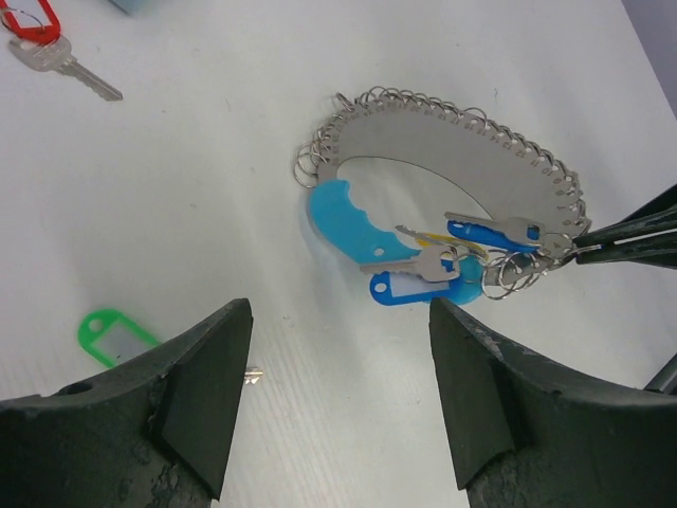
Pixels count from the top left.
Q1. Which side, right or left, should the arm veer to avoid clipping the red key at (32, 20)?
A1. right

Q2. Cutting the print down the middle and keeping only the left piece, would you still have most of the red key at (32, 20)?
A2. yes

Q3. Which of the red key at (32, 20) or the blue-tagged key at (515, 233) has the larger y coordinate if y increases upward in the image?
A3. the red key

